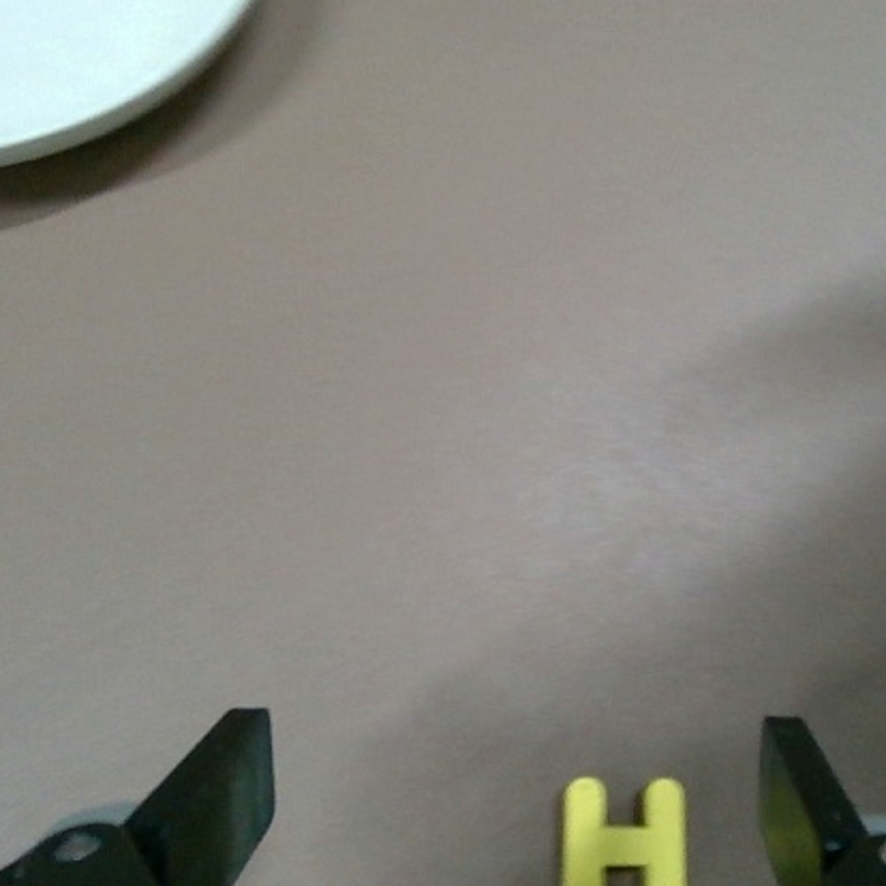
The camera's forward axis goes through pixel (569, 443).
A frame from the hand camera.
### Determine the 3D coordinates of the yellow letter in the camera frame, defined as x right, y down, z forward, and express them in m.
(0.006, 0.098, 0.201)

